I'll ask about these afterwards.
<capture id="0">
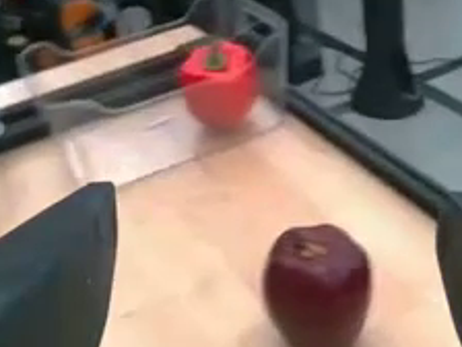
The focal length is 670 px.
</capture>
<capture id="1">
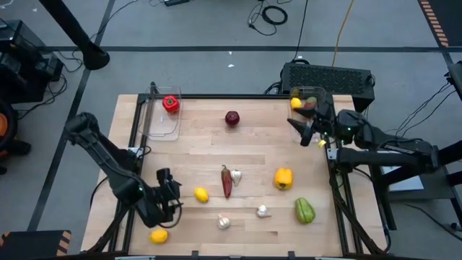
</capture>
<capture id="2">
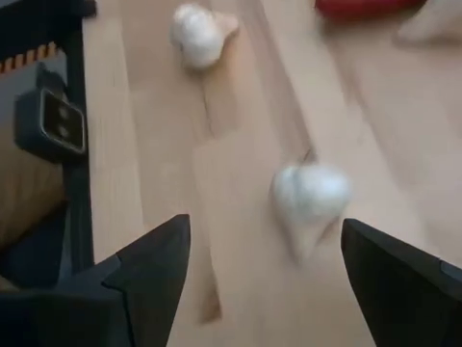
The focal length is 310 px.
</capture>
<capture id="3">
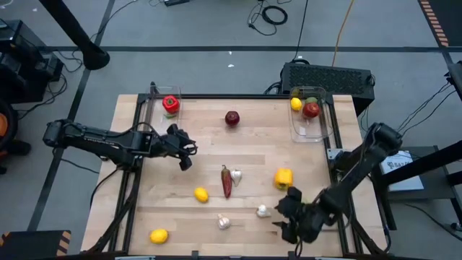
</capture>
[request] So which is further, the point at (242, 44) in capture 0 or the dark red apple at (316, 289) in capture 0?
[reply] the point at (242, 44) in capture 0
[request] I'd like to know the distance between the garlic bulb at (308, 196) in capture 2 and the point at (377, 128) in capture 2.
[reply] 8.8 cm
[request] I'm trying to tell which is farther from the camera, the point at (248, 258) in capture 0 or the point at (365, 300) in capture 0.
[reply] the point at (248, 258) in capture 0
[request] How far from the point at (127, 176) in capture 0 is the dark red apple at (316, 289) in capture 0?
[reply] 30.5 cm
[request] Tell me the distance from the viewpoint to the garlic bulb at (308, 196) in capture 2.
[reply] 17.9 cm
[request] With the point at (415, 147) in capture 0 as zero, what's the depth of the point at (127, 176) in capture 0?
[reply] -146.8 cm
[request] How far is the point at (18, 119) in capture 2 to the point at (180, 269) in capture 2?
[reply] 22.3 cm
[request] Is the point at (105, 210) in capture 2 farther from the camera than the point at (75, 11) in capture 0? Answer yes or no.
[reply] no
